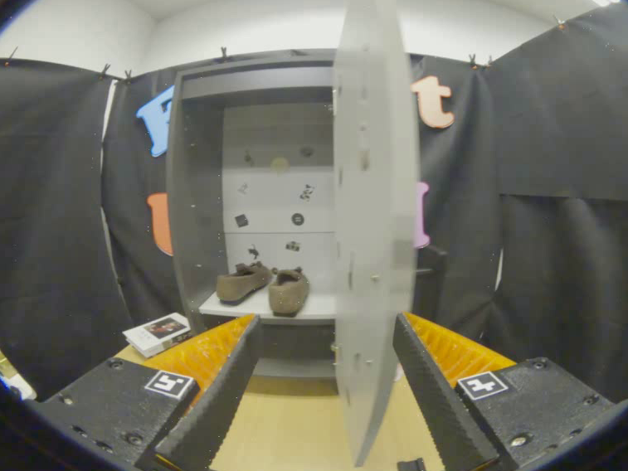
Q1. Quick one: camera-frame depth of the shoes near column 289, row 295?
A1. approximately 553mm

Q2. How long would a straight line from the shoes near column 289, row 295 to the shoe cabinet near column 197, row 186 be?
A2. approximately 359mm

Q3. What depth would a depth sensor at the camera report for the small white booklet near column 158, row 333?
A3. approximately 759mm

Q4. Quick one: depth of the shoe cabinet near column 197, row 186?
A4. approximately 593mm

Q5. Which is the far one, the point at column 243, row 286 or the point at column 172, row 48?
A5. the point at column 172, row 48

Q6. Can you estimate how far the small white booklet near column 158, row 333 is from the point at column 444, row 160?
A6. approximately 1324mm

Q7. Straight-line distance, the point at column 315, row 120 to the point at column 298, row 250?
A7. approximately 424mm

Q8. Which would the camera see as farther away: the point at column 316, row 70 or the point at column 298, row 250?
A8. the point at column 298, row 250

